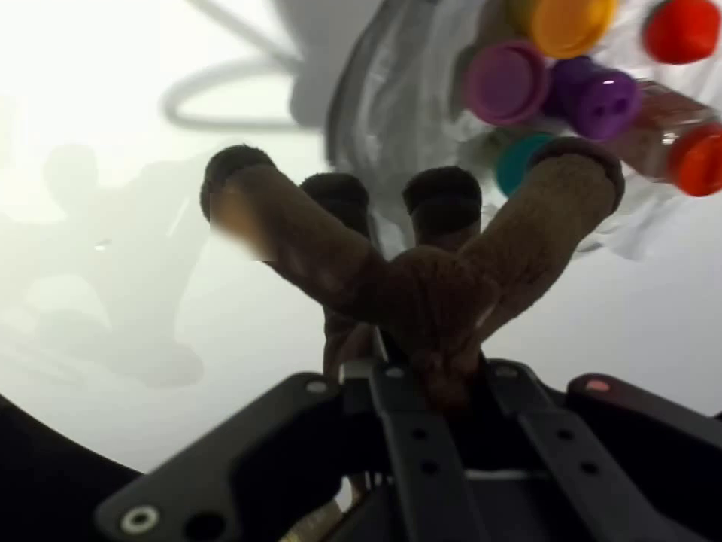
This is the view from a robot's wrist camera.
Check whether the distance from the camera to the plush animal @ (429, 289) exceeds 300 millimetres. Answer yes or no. No
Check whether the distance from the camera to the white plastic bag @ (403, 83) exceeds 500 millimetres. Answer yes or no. No
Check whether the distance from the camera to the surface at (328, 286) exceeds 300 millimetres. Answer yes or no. No
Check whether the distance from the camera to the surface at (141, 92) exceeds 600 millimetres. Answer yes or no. No
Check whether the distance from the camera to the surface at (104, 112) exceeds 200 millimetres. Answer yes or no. Yes
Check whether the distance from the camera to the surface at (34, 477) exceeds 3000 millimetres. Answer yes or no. No
